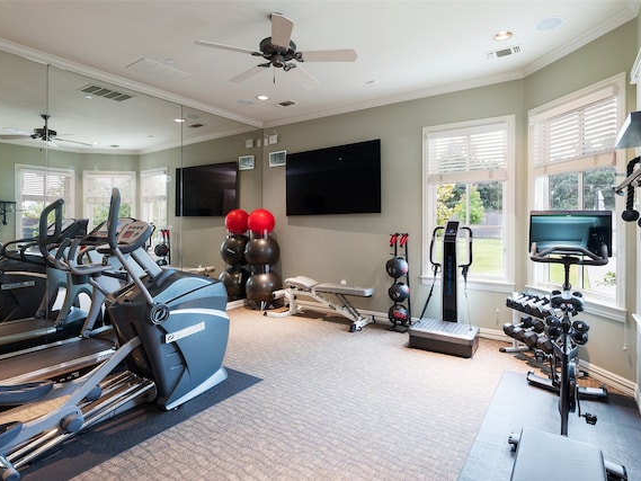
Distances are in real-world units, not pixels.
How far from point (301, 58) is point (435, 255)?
3.05 meters

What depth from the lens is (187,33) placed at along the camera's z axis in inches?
135

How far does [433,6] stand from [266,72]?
2072mm

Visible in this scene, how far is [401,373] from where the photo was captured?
11.2 feet

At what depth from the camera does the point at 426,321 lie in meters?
4.35

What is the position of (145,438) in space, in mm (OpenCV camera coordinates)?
(-1166, 1327, 2396)

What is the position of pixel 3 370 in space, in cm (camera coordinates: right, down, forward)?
(-279, 114, 319)

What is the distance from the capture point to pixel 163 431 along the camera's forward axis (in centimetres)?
248

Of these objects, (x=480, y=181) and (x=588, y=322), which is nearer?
(x=588, y=322)

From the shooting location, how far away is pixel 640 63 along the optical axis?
2691mm

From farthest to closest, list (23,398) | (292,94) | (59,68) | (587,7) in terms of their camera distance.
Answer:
(292,94), (59,68), (587,7), (23,398)

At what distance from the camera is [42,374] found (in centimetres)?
317

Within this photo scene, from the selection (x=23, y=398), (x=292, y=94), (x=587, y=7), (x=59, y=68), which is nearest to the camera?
(x=23, y=398)

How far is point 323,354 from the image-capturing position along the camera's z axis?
395 cm

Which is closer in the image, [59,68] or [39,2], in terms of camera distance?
[39,2]

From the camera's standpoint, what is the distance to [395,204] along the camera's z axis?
5.08 meters

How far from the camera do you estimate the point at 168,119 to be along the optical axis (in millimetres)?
5308

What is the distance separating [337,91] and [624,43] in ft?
10.1

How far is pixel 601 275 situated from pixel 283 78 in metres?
4.10

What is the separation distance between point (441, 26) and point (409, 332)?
3.17 metres

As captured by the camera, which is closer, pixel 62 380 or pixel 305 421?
pixel 305 421

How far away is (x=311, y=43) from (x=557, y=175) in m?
2.92

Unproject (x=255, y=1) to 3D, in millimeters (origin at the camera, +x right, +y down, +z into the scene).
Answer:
(-533, -1952, 2915)
